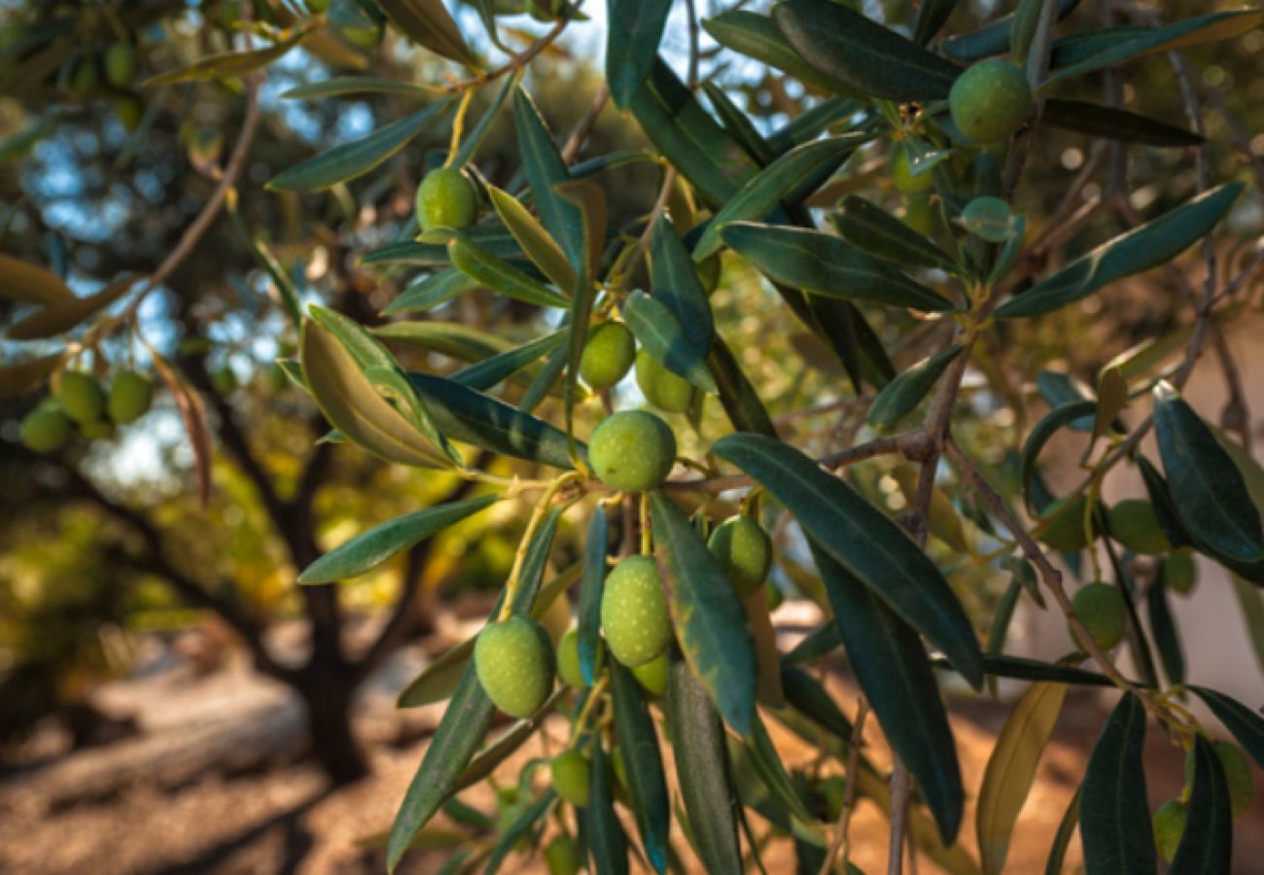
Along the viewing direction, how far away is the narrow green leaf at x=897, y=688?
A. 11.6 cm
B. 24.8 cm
B.
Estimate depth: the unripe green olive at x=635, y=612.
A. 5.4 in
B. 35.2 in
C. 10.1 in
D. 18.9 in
C.
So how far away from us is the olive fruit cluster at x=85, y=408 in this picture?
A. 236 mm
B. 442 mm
B.
